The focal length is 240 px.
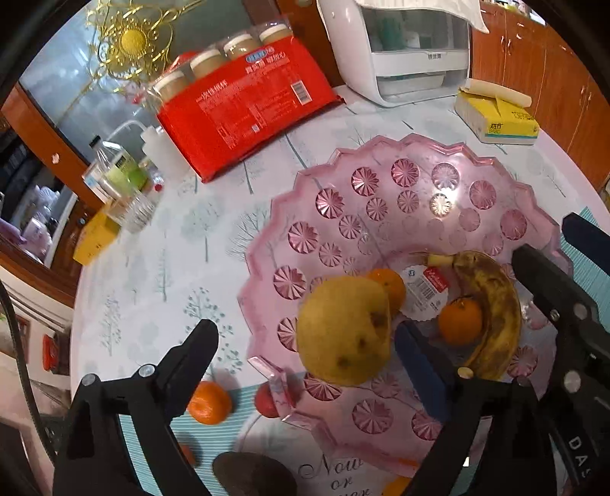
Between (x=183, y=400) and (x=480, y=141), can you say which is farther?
(x=480, y=141)

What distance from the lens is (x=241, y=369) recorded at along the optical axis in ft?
0.69

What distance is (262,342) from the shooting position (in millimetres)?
149

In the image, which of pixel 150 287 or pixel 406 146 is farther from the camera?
pixel 150 287

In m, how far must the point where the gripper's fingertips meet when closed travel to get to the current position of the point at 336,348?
0.03

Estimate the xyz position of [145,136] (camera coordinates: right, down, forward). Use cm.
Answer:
(-30.3, -23.4, 32.8)

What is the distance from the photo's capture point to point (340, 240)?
217 mm

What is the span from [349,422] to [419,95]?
0.49 metres

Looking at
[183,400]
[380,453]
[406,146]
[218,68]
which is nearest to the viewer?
[183,400]

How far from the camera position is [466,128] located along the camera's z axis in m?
0.27

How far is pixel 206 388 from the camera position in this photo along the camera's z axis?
177mm

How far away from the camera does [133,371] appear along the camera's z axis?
24.1 centimetres

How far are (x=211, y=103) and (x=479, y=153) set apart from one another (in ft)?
1.32

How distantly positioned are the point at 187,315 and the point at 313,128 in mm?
349

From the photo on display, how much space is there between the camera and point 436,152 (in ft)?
0.62

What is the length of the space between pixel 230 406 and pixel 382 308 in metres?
0.17

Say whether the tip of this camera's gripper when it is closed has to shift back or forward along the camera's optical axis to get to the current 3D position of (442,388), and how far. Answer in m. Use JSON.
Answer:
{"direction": "back", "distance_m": 0.069}

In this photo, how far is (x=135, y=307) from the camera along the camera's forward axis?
0.29m

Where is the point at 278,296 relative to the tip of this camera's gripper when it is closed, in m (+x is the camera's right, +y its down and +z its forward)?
(-0.019, -0.006, 0.046)

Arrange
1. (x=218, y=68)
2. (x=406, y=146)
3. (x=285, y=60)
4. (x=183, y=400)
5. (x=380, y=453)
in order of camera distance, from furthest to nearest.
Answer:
(x=285, y=60) > (x=218, y=68) > (x=406, y=146) > (x=380, y=453) > (x=183, y=400)

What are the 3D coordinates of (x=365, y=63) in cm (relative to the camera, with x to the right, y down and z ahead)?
(9.7, -30.7, 26.4)

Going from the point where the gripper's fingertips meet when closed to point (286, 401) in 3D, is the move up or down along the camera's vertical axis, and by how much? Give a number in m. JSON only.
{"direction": "down", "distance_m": 0.052}

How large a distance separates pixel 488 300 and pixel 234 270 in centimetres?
25.7

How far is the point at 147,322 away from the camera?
271 millimetres

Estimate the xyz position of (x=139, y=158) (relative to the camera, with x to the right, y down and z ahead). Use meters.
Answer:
(-0.379, -0.233, 0.408)

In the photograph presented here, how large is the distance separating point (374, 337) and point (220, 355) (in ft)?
0.57

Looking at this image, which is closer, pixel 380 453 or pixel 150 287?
pixel 380 453
